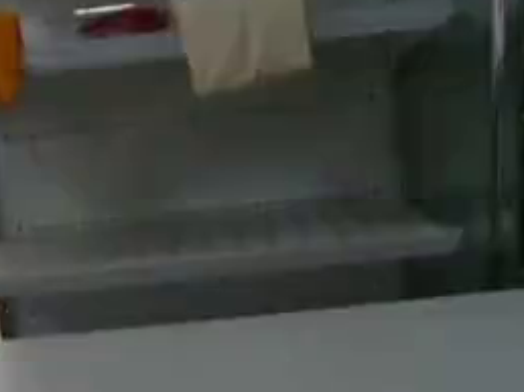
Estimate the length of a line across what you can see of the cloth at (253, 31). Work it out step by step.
Actual size ~ 19.3 cm
Edge pixels: (183, 45), (304, 21)
Apparent size = sqrt((304 - 183)**2 + (45 - 21)**2) = 123 px
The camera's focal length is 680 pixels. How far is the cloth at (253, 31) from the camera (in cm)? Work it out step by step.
Distance = focal length * actual size / apparent size = 680 * 19.3 / 123 = 106.7 cm
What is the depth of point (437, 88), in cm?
119.3
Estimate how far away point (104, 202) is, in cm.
150.5
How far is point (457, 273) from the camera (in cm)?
118.2
